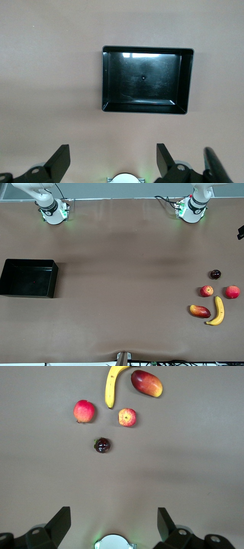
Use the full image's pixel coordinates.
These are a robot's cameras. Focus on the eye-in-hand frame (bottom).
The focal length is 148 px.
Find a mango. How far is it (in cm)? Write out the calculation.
Pixel: (147, 383)
Endpoints: (131, 377), (162, 389)
Span in pixels = sqrt((162 - 131)^2 + (389 - 377)^2) = 33 px
Actual span: about 11.8 cm
Depth = focal length * actual span / span in pixels = 148 * 11.8 / 33 = 52.9 cm
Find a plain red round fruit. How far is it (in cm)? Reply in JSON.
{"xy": [84, 410], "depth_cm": 52.3}
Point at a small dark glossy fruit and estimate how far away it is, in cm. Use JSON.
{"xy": [102, 445], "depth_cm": 56.4}
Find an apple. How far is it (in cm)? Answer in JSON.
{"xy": [126, 416], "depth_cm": 52.3}
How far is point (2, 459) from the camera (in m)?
0.651
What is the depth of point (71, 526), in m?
0.716
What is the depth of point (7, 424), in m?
0.613
